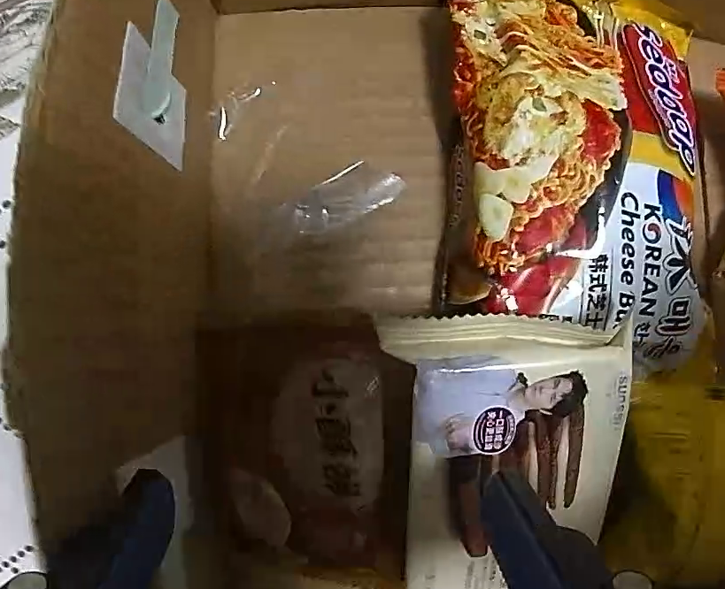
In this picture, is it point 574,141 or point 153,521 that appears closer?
point 153,521

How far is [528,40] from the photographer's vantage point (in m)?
0.155

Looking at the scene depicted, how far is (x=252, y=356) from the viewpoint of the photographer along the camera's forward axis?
0.176 meters

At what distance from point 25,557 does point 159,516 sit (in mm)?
123

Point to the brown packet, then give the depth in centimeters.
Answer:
[312,439], 16.6 centimeters

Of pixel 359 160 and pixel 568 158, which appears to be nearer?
pixel 568 158

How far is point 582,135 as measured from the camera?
15.0 centimetres

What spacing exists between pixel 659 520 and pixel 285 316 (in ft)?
0.469

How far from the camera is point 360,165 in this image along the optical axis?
0.189 metres

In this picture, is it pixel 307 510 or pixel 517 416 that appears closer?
pixel 517 416

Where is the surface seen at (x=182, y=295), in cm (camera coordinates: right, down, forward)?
(-5.5, 0.0, 16.0)

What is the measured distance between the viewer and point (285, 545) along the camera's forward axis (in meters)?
0.164

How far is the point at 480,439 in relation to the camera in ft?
0.440

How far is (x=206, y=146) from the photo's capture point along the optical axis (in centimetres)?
18.2

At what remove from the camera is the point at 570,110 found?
0.151 m

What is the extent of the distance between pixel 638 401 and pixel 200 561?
150 mm

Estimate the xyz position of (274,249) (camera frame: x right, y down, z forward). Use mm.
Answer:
(-30, -16, 187)

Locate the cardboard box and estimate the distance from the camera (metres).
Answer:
[111, 281], 0.116 metres

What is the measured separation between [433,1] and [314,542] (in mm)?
203
